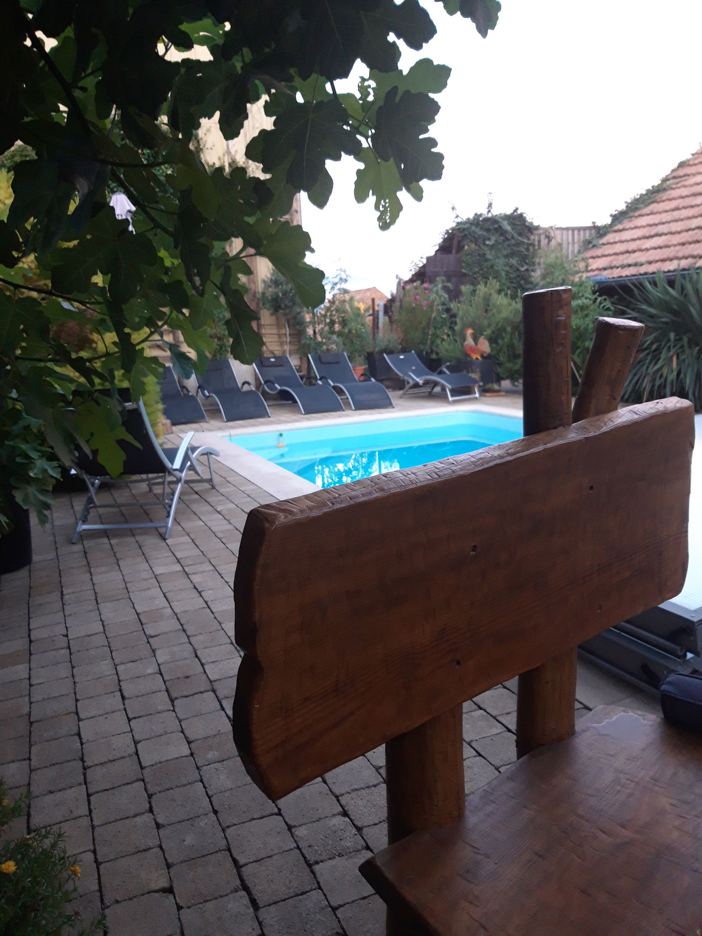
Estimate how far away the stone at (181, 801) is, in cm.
185.1
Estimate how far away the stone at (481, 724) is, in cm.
215.0
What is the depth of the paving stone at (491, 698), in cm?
229.6
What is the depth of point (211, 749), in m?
2.062
